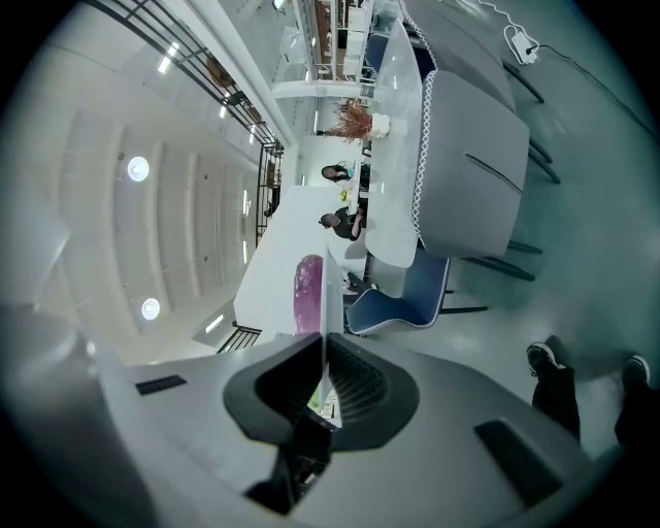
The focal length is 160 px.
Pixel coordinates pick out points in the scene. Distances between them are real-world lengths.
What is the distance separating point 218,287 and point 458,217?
8386 millimetres

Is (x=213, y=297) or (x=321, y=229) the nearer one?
(x=321, y=229)

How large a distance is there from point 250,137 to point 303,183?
175.70 inches

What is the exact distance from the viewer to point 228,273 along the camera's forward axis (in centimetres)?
713.3

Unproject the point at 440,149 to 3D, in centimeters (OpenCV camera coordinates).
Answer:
(17.7, -17.7, 18.2)

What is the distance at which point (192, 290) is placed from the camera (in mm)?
4947

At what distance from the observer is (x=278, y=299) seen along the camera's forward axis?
4.11 metres

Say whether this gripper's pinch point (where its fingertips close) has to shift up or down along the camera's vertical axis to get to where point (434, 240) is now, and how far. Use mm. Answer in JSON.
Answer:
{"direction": "up", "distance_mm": 92}

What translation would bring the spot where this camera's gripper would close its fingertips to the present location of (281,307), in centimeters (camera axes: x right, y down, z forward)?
(-132.5, 126.4, 405.8)

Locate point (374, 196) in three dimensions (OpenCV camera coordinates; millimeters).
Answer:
(268, -373, 843)

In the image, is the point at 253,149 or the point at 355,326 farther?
the point at 253,149

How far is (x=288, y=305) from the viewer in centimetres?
412.0

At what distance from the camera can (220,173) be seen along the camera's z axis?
547.7 cm

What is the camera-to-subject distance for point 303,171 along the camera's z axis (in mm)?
5668

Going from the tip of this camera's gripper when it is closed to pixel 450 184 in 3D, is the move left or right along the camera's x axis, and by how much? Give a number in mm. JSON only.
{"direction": "right", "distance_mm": 212}

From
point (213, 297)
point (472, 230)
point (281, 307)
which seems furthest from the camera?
point (213, 297)

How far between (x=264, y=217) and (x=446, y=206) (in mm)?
6172

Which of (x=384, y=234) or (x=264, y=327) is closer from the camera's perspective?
(x=384, y=234)

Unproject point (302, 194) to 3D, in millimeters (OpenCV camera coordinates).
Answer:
(-616, -1587, 3517)

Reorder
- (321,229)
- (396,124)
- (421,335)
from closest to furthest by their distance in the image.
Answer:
(396,124)
(421,335)
(321,229)

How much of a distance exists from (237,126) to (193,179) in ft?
11.25

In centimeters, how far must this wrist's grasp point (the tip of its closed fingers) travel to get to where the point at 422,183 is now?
25.7

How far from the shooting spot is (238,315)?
438.2 centimetres

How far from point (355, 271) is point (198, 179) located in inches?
258.92

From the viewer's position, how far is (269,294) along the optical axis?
4115 mm

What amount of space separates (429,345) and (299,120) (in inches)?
278.19

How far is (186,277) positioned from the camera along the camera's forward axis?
15.242 feet
